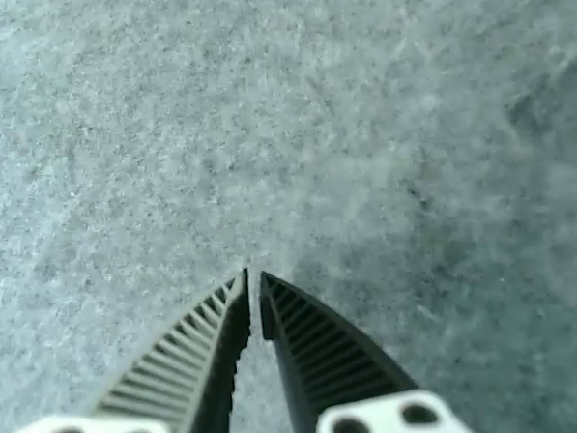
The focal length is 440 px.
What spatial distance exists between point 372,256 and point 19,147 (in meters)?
0.150

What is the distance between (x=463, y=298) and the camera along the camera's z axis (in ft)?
0.430

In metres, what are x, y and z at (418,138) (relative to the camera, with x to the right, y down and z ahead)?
(0.042, -0.025, 0.142)

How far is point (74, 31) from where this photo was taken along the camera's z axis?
0.183 meters

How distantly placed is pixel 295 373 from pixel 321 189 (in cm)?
7.0

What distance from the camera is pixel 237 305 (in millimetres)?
117

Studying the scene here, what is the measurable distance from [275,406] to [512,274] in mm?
83

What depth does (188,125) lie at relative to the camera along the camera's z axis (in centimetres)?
16.3

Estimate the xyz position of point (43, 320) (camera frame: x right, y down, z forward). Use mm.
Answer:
(-93, 39, 165)

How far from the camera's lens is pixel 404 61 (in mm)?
147

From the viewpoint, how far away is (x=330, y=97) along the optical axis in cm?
15.2

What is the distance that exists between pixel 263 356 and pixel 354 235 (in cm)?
4.9

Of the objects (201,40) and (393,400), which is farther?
(201,40)

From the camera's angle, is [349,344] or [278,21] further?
[278,21]

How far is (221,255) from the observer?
0.498 ft

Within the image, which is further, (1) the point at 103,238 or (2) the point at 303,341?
(1) the point at 103,238

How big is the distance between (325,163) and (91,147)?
0.308ft

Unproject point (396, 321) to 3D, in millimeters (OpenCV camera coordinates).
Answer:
(33, 32, 134)

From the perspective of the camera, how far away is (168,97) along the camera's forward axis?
0.549ft

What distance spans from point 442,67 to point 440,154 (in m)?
0.029

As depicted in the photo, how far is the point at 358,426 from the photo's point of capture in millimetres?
72
